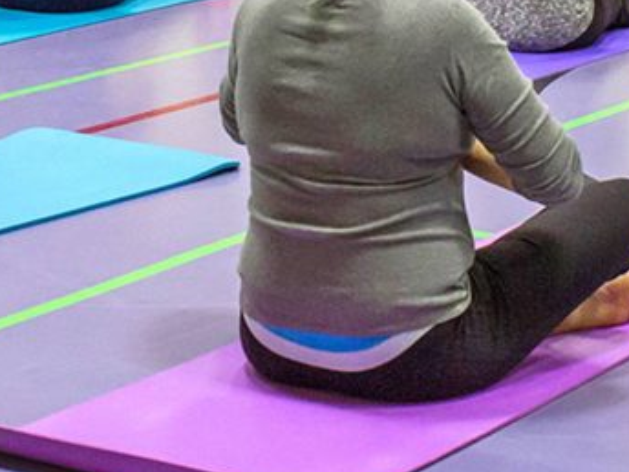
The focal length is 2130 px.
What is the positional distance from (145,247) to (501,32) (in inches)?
89.4

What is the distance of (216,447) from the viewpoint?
3.43 metres

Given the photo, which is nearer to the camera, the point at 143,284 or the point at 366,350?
the point at 366,350

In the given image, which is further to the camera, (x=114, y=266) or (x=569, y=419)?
(x=114, y=266)

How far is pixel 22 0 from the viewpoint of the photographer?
7.44 m

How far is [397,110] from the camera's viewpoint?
3.43 metres

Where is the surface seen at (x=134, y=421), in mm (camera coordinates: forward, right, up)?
(3562, -298, -307)

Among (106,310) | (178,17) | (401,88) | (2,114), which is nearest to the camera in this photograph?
(401,88)

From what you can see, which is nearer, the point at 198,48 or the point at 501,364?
the point at 501,364

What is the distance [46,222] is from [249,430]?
4.90 ft

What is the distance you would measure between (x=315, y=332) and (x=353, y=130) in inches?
14.1

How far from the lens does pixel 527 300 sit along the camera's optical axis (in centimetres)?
369

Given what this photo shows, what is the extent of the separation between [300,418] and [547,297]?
0.50 meters

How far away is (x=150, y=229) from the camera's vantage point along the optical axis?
482cm

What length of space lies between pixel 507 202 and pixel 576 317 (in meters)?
1.02

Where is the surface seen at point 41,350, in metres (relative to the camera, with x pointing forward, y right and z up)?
(4.05, -0.52, -0.22)

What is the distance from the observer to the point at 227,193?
5.13m

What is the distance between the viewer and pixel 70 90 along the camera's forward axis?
20.6ft

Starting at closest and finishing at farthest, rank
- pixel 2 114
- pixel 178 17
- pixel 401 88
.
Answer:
pixel 401 88
pixel 2 114
pixel 178 17

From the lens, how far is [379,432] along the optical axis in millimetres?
3507

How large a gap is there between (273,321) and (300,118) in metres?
0.37

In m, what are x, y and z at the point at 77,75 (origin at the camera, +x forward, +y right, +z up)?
(6.50, -0.72, 0.49)

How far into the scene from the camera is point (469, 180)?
5.21m
